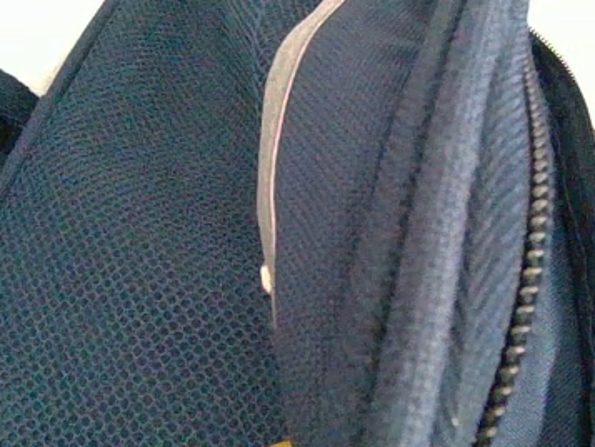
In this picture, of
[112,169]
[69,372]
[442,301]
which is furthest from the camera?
[112,169]

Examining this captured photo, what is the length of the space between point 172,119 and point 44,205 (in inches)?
1.50

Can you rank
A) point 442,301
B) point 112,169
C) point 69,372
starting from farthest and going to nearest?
point 112,169 → point 69,372 → point 442,301

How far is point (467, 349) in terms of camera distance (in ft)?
0.212

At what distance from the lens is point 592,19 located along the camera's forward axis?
19.95 inches

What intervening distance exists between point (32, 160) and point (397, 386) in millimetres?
119

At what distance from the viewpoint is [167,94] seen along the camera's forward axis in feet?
0.560

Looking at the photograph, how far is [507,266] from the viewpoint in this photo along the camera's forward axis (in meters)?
0.068

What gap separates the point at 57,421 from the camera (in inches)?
4.96

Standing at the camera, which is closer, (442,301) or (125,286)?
(442,301)

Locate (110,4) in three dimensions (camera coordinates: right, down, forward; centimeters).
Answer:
(-5.1, -6.0, 18.1)

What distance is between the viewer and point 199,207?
0.153 m

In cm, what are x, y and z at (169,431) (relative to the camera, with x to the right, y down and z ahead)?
(-2.5, 4.0, 12.8)

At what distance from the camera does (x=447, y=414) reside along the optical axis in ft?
0.204

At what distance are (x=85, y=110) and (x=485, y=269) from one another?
0.123 meters

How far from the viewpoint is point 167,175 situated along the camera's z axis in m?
0.157

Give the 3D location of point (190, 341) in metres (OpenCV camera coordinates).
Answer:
(-0.022, 0.024, 0.137)

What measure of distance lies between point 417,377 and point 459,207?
0.019 meters

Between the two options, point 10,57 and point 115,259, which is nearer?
point 115,259

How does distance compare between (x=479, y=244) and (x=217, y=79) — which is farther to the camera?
(x=217, y=79)

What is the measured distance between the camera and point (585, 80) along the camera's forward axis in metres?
0.462
